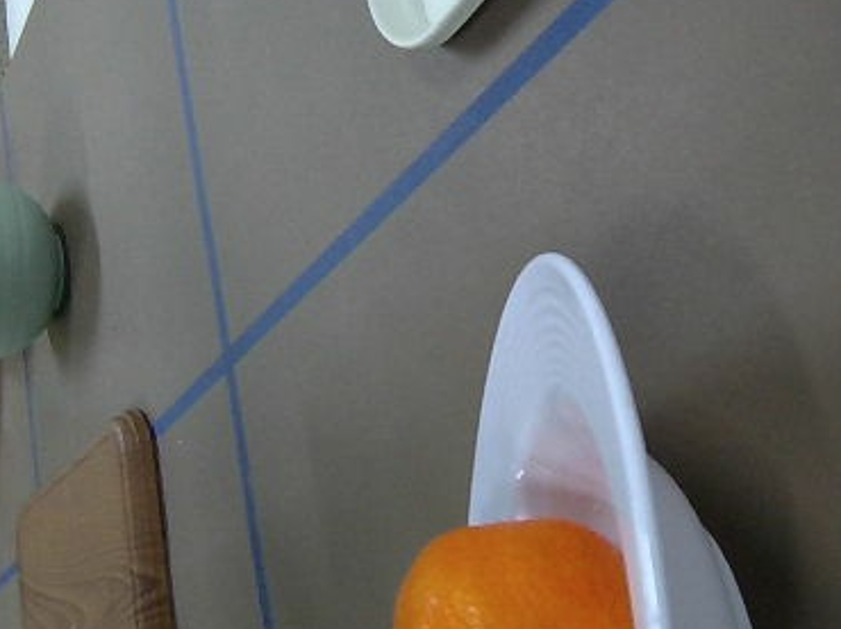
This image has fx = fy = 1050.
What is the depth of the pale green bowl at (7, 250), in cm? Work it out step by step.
Actual size ≈ 11.9 cm
Opposite edges: (6, 185), (6, 355)
Size in pixels = 355 - 185 = 170 px
Depth = focal length · actual size / size in pixels = 1050 · 11.9 / 170 = 73.5 cm
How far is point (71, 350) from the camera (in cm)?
74.1
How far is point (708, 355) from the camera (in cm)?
26.9
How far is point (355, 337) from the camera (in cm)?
41.9
